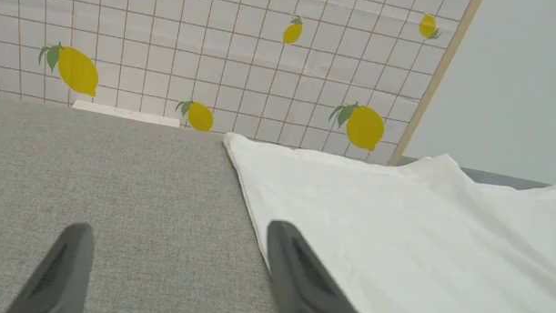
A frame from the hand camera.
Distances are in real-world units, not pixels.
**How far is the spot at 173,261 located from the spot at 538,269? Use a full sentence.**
As the crow flies, the spot at 173,261 to the spot at 538,269 is 9.7 inches.

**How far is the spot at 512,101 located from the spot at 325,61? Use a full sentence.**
As the crow flies, the spot at 512,101 to the spot at 325,61 is 22.1 inches.

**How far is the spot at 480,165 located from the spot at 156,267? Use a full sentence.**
As the crow flies, the spot at 480,165 to the spot at 156,267 is 48.4 inches.

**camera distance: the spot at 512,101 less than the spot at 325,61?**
nope

